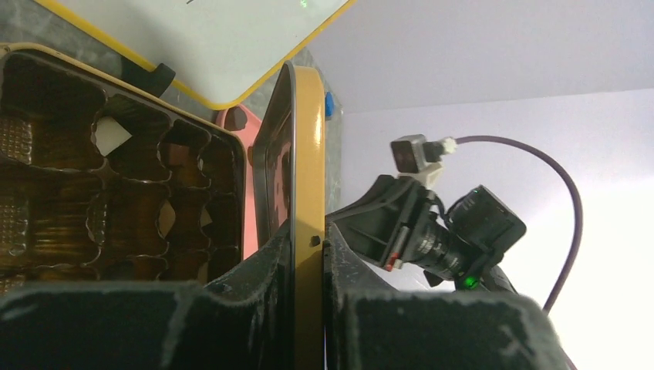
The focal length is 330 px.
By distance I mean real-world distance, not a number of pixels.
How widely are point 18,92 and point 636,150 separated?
101.4 centimetres

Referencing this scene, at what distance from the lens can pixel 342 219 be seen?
13.17 inches

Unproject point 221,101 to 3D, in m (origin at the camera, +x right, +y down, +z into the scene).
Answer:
(-0.092, -0.076, 0.294)

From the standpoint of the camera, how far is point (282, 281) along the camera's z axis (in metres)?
0.081

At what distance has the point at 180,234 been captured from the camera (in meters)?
0.238

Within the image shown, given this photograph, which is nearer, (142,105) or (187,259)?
(142,105)

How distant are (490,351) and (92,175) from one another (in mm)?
182

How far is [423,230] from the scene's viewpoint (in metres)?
0.353

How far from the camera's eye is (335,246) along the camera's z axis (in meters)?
0.109

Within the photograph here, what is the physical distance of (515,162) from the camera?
801 millimetres

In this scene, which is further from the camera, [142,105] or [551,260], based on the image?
[551,260]

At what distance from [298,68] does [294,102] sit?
0.015m

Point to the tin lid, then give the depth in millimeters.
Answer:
(305, 139), 110 millimeters

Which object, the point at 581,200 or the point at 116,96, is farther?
the point at 581,200

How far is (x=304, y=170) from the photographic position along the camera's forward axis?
0.108 metres

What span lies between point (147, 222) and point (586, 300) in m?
0.875

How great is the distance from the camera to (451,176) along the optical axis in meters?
0.840

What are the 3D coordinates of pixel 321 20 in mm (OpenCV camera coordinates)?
(-4, -144, 285)
